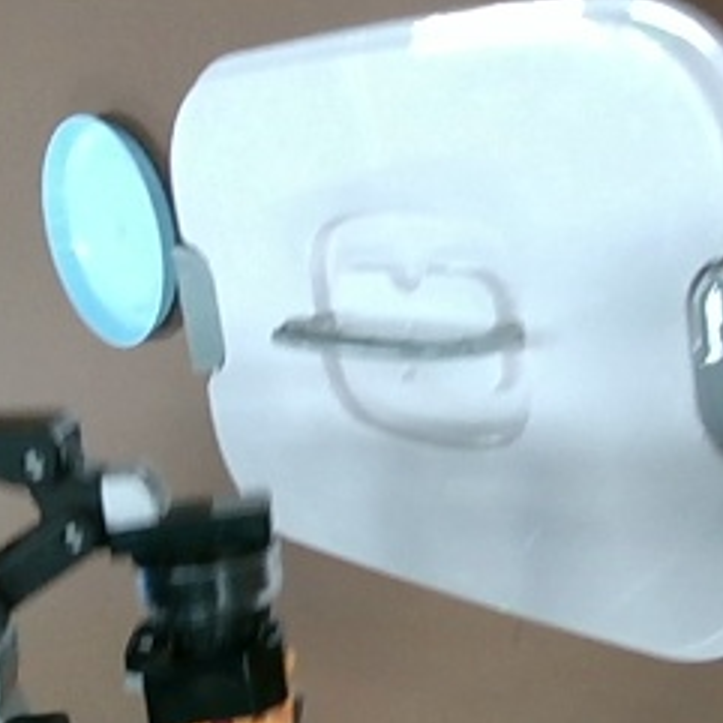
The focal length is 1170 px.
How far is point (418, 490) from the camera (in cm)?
50.0
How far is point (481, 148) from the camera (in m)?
0.42
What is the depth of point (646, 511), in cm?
41.1
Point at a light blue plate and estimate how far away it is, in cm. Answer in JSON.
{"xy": [103, 196], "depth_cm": 91.6}
